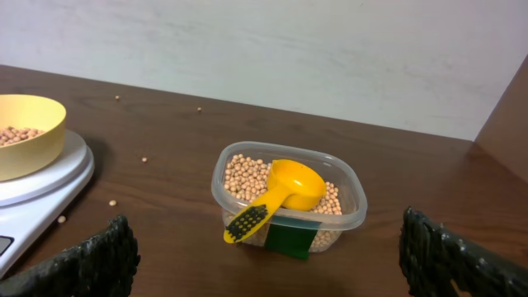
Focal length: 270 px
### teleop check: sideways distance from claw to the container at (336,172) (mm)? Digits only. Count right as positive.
90

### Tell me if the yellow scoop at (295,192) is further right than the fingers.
Yes.

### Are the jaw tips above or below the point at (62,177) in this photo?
Below.

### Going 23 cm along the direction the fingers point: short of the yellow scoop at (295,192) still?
No.

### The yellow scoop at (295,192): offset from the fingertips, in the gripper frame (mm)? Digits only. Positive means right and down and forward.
[33, 79, 149]

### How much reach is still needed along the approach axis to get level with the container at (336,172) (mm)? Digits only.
213

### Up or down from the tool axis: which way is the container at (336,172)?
down

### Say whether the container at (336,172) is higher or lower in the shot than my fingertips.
Higher.

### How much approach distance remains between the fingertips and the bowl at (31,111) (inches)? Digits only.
9

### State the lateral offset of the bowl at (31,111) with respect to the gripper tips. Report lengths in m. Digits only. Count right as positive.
-0.27

